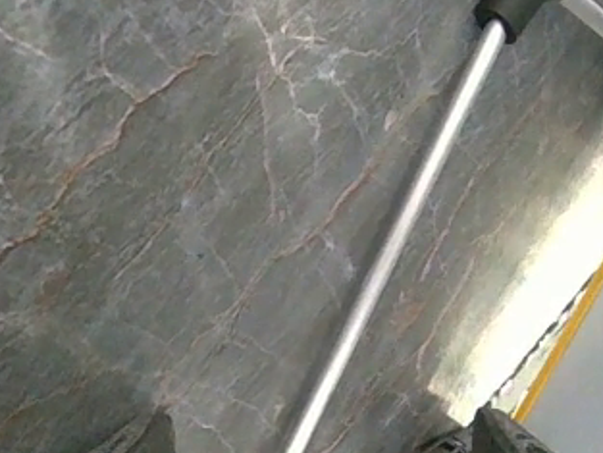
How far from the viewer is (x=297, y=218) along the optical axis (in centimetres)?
15.4

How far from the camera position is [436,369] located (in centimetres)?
26.9

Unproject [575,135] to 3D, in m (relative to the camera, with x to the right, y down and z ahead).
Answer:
(0.086, -0.028, 0.264)

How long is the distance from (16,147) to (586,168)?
0.239 metres

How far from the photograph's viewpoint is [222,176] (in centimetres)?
13.0

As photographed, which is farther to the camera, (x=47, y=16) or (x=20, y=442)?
(x=20, y=442)

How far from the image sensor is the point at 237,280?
147 millimetres

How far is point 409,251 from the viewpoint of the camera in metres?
0.203

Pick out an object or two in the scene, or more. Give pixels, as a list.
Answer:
- metal wire stand [376,263]

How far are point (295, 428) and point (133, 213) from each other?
9.8 centimetres

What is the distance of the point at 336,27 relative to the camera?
0.444 feet

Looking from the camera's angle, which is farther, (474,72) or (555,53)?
(555,53)

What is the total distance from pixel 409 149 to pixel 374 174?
0.012 meters

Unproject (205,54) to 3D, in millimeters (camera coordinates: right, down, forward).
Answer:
(-13, -22, 114)

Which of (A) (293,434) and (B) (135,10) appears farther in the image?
(A) (293,434)

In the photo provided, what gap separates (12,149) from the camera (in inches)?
3.79

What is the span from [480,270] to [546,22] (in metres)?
0.082

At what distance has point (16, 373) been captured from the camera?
114 millimetres
